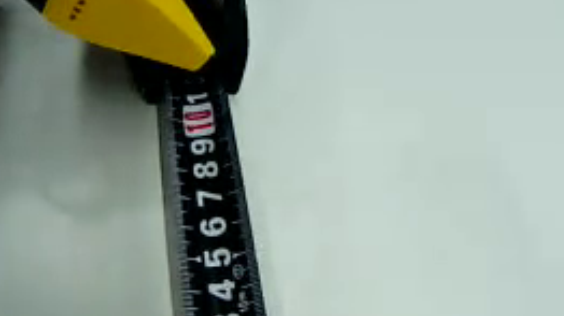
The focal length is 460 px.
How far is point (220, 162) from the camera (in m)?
0.143
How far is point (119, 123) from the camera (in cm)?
16.8
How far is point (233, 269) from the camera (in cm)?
12.9
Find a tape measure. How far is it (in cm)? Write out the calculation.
Pixel: (218, 293)
Edges: (173, 263), (252, 249)
Size in the image = sqrt((252 - 173)^2 + (263 - 249)^2) = 80 px
Actual size: about 2.3 cm
Distance = focal length * actual size / size in the image = 460 * 2.3 / 80 = 13.2 cm
